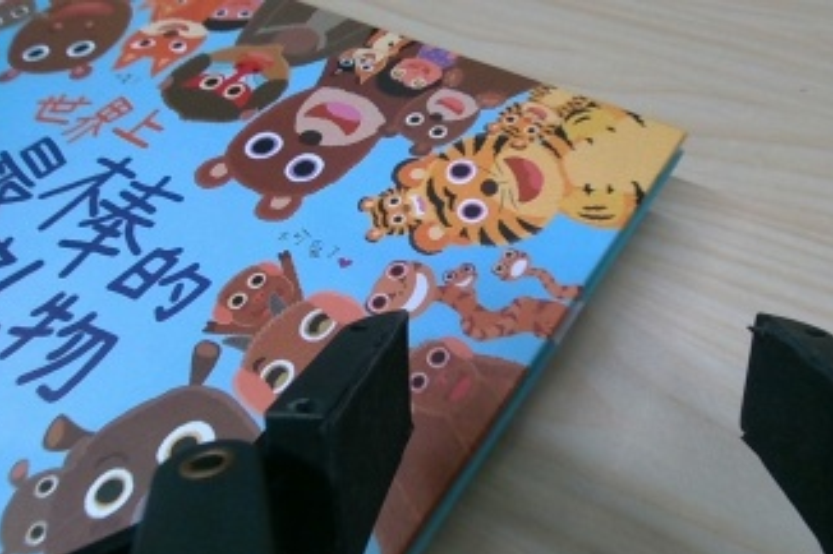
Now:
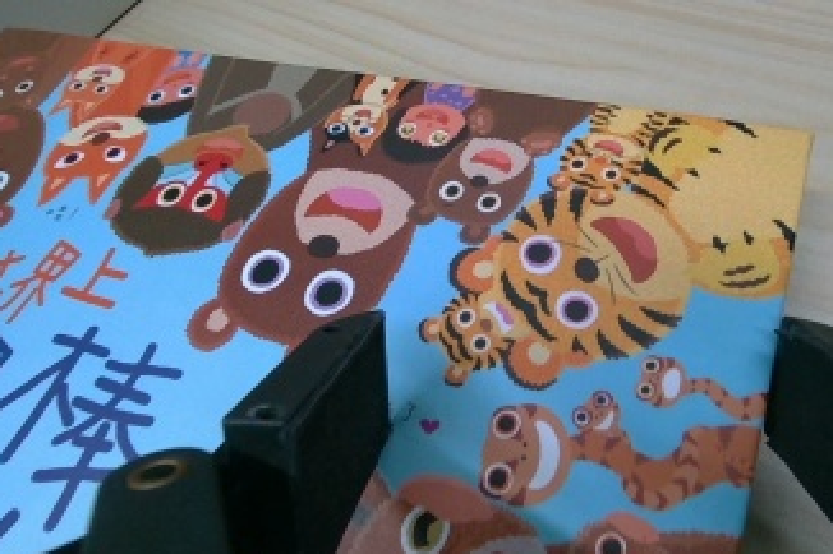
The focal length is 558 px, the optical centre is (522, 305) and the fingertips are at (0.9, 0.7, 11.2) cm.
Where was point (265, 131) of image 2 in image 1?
[294, 53]
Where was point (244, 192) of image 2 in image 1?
[264, 91]
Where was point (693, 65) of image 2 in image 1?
[616, 49]
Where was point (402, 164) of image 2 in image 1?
[385, 95]
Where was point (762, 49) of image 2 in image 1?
[668, 41]
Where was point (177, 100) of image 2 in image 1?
[236, 19]
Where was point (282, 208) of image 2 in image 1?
[289, 107]
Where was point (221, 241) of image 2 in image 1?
[237, 120]
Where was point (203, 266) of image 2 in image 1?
[219, 134]
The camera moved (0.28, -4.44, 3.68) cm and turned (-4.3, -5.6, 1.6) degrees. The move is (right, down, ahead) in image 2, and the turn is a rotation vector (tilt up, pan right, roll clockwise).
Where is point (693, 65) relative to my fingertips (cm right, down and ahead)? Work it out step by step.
Match in image 1: (616, 49)
Lens distortion: small
Without the rotation = (616, 49) rotated by (4.3, 5.6, -1.6) degrees = (670, -13)
Shift in y = -13 − 65 = -78 px
Pixels from centre = -13 − 305 = -318 px
Depth = (focal length × move down − pixels from centre × move ahead) ÷ shift = (558 × (-4.44) − (-318) × 3.68) ÷ (-78) = (-2477.52 − (-1170.24)) ÷ (-78) = -1307.28 ÷ (-78) = 16.8 cm
Right of the camera = (x − centre x) × depth ÷ focal length = (693 − 522) × 16.8 ÷ 558 = 5.1 cm
Down from the camera = (y − centre y) × depth ÷ focal length = (65 − 305) × 16.8 ÷ 558 = -7.2 cm
From the fingertips = (right, down, depth) − fingertips = (5.1, -7.2, 16.8) − (0.9, 0.7, 11.2) = (4.2, -7.9, 5.6) cm
Between the fingers? no
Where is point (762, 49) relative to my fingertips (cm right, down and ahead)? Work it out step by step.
Match in image 1: (668, 41)
Lens distortion: small
Without the rotation = (668, 41) rotated by (4.3, 5.6, -1.6) degrees = (727, -27)
Shift in y = -27 − 49 = -76 px
Pixels from centre = -27 − 305 = -332 px
Depth = (focal length × move down − pixels from centre × move ahead) ÷ shift = (558 × (-4.44) − (-332) × 3.68) ÷ (-76) = (-2477.52 − (-1221.76)) ÷ (-76) = -1255.76 ÷ (-76) = 16.5 cm
Right of the camera = (x − centre x) × depth ÷ focal length = (762 − 522) × 16.5 ÷ 558 = 7.1 cm
Down from the camera = (y − centre y) × depth ÷ focal length = (49 − 305) × 16.5 ÷ 558 = -7.6 cm
From the fingertips = (right, down, depth) − fingertips = (7.1, -7.6, 16.5) − (0.9, 0.7, 11.2) = (6.2, -8.3, 5.3) cm
Between the fingers? no
